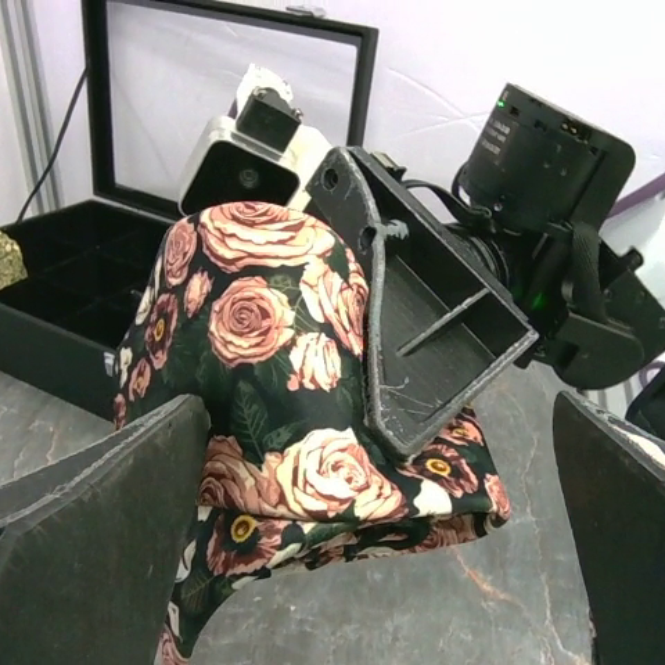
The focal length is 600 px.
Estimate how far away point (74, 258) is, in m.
0.645
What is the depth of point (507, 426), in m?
0.578
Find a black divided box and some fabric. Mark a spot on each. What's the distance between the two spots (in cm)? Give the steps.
Black divided box: at (45, 329), depth ≈ 48.9 cm
Fabric: at (244, 338), depth ≈ 13.6 cm
Offset in the image plane ≈ 24.8 cm
Depth offset = 48.9 - 13.6 = 35.3 cm
Straight-line distance = √(offset in the image plane² + depth offset²) = √(24.8² + 35.3²) = 43.1 cm
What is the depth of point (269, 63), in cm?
61.5
